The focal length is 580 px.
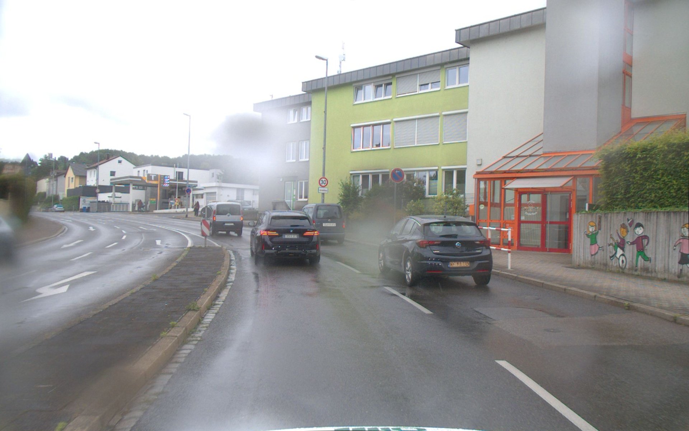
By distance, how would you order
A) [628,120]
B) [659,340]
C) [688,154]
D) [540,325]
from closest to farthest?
[659,340] → [540,325] → [688,154] → [628,120]

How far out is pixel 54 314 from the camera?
8.96m

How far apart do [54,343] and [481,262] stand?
7.87 m

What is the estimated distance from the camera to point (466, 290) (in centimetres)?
1140

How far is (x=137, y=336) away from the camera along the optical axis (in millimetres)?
6403

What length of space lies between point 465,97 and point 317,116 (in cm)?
1334

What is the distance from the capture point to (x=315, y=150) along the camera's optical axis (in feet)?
146

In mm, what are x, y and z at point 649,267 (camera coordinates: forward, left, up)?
(13425, -6936, -1228)

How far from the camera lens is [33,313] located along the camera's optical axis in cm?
881

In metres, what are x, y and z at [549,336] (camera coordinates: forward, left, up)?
(7.35, -2.54, -1.51)

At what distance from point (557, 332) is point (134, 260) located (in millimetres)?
13799

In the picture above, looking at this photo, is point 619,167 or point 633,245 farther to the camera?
point 619,167

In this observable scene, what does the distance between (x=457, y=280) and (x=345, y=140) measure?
31490 mm

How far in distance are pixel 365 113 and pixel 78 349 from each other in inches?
1421

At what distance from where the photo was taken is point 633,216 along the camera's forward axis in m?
14.0

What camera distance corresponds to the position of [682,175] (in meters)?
13.6

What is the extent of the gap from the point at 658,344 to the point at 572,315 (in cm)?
190

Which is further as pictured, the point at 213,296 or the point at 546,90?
the point at 546,90

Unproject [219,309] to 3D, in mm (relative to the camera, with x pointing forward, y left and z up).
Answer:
(9091, 2057, -1448)

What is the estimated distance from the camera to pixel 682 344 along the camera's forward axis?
683 cm

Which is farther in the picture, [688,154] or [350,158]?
[350,158]

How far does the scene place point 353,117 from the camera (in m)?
41.7

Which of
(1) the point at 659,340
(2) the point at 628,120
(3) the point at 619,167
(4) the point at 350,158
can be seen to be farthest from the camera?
(4) the point at 350,158
